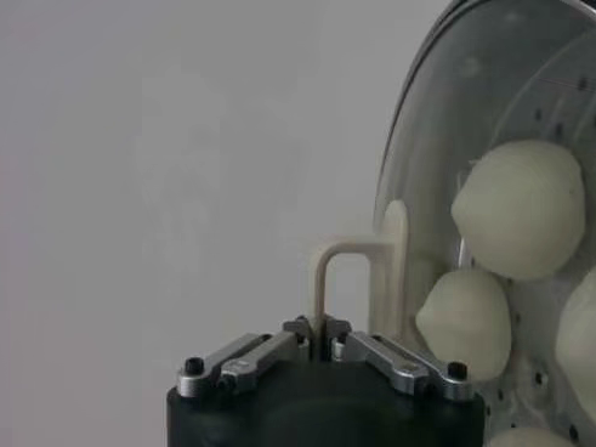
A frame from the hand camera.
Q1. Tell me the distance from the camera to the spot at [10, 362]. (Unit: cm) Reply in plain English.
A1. In camera coordinates, the spot at [10, 362] has a depth of 53.8 centimeters.

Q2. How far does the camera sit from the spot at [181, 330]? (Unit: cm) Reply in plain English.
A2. From the lens, the spot at [181, 330] is about 54.8 centimeters away.

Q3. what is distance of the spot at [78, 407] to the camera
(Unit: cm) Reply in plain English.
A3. The depth of the spot at [78, 407] is 54.8 centimeters.

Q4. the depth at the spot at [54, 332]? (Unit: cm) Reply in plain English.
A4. The camera sees the spot at [54, 332] at a depth of 54.0 centimeters.

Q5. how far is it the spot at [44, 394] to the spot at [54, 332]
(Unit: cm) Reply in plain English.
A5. The Euclidean distance from the spot at [44, 394] to the spot at [54, 332] measures 8.7 centimeters.

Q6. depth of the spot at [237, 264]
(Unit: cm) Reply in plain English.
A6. From the look of it, the spot at [237, 264] is 54.6 centimeters from the camera.

